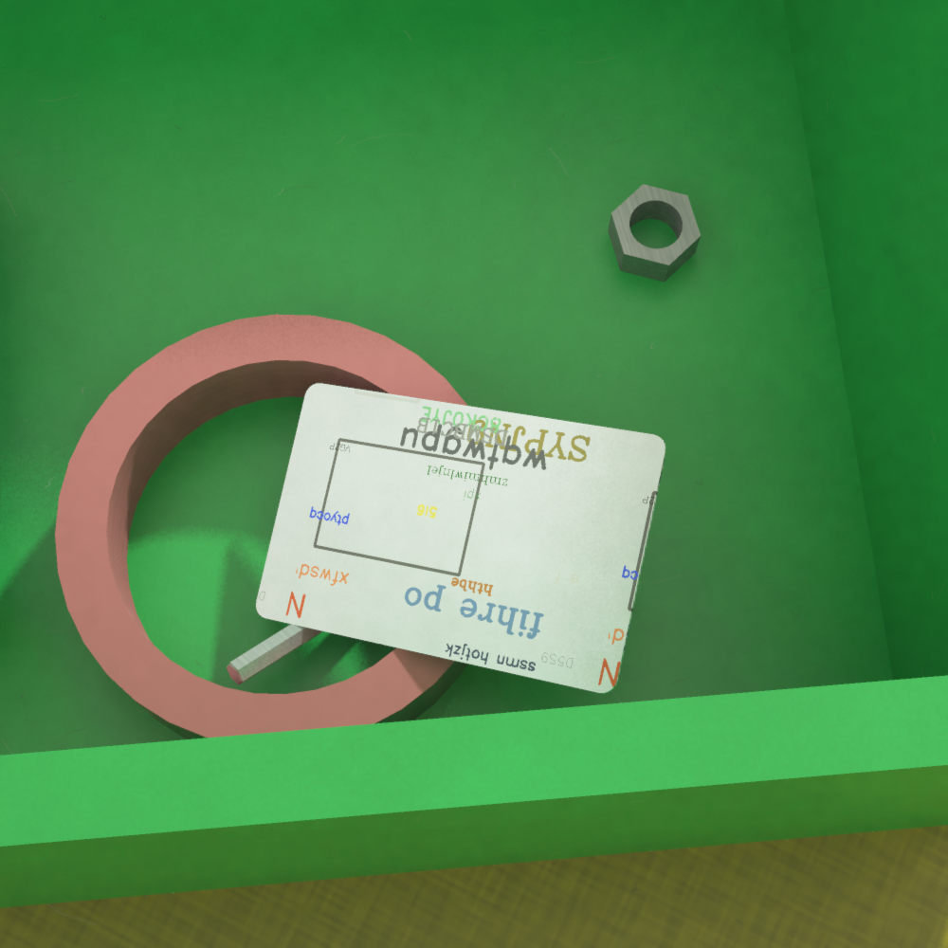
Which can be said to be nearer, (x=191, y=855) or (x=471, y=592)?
(x=191, y=855)

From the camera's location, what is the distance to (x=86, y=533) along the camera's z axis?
0.368 meters

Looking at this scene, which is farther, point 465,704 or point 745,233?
point 745,233

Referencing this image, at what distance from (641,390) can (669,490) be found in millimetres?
26

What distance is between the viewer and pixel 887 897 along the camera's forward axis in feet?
1.224

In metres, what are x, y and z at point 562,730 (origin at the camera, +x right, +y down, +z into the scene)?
(0.014, 0.040, 0.263)

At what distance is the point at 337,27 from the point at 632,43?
76 millimetres

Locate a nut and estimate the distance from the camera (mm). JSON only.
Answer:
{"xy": [664, 211], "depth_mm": 414}

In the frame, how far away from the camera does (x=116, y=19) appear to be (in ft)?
1.425

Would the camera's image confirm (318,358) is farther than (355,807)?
Yes

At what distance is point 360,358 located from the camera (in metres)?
0.381

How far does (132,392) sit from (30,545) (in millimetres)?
46

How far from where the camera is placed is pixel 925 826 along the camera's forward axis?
0.376m

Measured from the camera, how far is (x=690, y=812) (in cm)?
30.0

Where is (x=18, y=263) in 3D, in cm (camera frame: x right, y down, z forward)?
(-11.2, -5.2, 41.4)

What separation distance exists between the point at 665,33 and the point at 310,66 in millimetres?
91

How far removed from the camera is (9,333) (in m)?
0.408

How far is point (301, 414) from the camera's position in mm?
381
